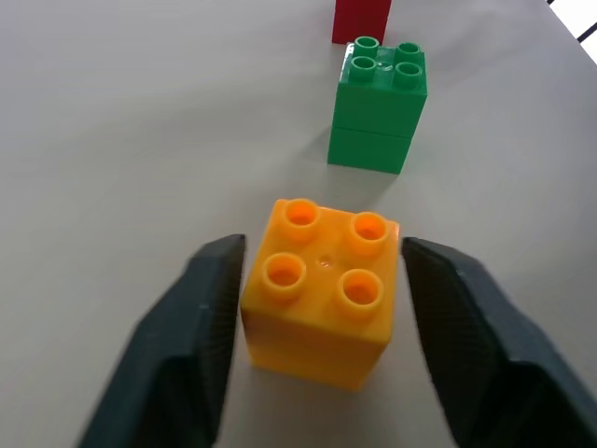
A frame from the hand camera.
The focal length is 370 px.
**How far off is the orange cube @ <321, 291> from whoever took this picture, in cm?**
about 8.3 cm

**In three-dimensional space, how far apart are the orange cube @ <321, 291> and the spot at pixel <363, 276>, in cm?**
about 1.0 cm

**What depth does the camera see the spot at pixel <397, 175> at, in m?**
about 0.149 m

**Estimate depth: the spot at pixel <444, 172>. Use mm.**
about 149 mm

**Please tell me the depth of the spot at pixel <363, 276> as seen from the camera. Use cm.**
about 8.1 cm

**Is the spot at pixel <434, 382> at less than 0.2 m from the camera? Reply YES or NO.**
YES

